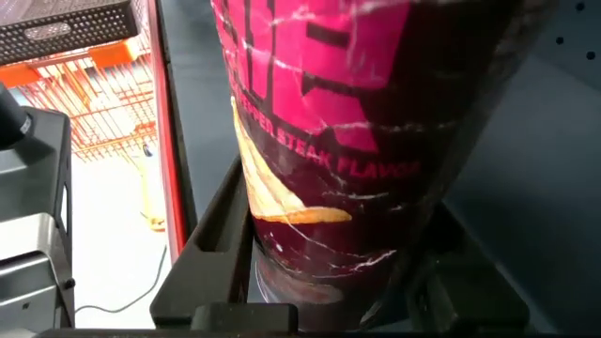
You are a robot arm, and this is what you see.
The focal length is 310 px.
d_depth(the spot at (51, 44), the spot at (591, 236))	40 cm.
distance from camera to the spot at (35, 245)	30 cm.
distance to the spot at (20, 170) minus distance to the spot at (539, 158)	17 cm.
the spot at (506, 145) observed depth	20 cm.
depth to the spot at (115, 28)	57 cm.
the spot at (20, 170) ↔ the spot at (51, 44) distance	33 cm.
